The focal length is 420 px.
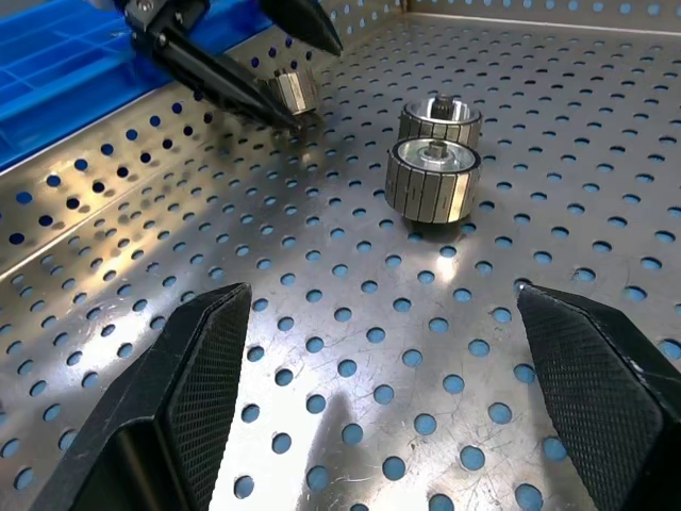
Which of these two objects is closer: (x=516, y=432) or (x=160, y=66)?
(x=516, y=432)

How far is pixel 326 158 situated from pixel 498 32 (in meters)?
0.177

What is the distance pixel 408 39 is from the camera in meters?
0.311

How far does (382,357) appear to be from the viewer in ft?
0.446

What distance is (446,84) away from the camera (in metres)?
0.253

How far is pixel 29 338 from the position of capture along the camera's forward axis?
0.171 metres

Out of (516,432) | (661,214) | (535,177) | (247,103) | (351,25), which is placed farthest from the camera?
(351,25)

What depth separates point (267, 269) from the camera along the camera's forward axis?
0.174m

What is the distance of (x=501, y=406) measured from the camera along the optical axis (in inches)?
4.64

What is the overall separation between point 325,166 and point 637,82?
170mm

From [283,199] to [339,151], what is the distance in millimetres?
44

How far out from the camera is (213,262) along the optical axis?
0.183 metres

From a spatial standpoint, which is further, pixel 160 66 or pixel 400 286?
pixel 160 66

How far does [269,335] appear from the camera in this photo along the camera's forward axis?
150 millimetres

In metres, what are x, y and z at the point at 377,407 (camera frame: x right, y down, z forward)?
(0.013, 0.044, 0.125)

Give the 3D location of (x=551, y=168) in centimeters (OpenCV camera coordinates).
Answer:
(9.6, -4.0, 18.2)

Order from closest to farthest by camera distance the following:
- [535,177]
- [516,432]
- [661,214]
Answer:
[516,432]
[661,214]
[535,177]

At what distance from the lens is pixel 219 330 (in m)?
0.080

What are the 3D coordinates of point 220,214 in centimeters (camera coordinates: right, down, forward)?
(-5.6, -2.2, 20.5)

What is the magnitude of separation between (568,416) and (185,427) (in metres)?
0.070

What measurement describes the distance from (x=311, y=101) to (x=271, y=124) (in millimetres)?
33

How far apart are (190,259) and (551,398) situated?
152mm

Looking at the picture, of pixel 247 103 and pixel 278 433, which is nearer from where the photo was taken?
pixel 278 433
